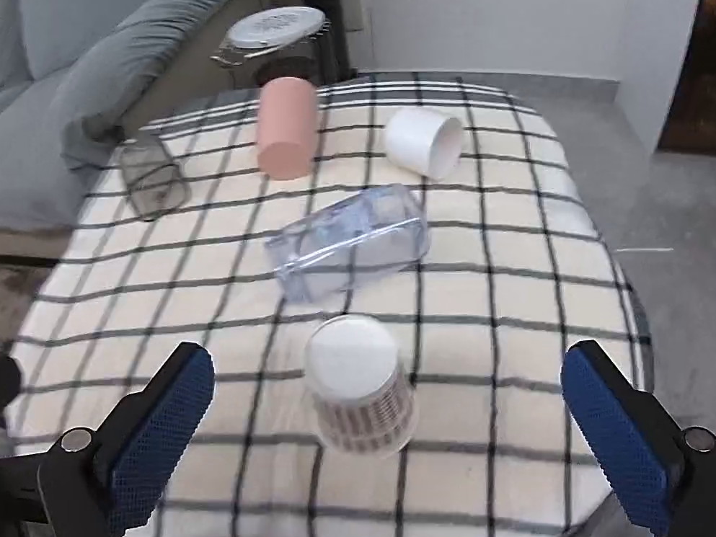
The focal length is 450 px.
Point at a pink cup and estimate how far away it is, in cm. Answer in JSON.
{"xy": [286, 115], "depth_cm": 46.9}
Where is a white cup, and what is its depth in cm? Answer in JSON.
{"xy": [422, 138], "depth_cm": 43.0}
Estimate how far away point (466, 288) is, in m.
0.373
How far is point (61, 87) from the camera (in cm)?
54.9
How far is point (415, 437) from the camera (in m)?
0.285
